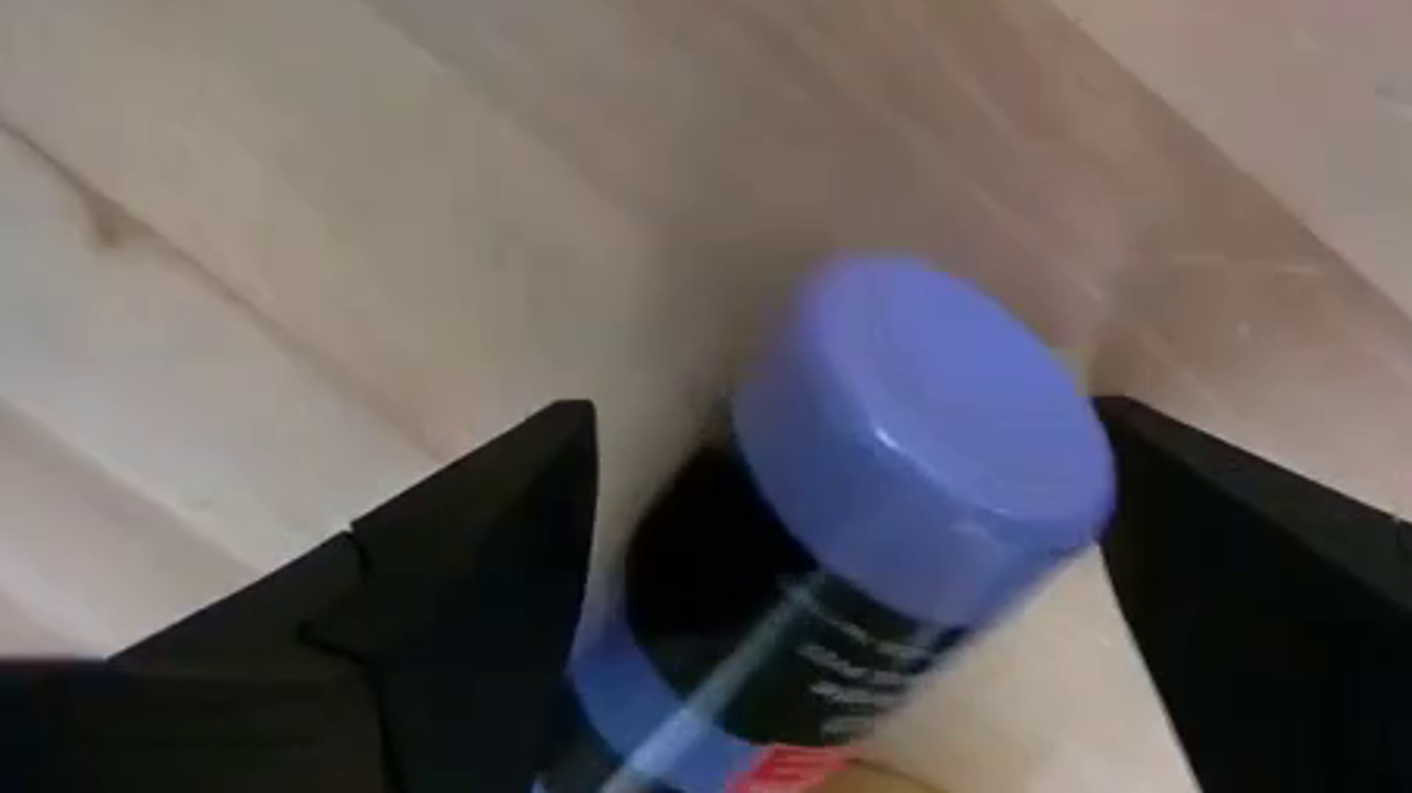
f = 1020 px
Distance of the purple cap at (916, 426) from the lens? ~8.2cm
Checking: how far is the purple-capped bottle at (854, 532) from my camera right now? ~8.3cm
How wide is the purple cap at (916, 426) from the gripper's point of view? ~3.0cm
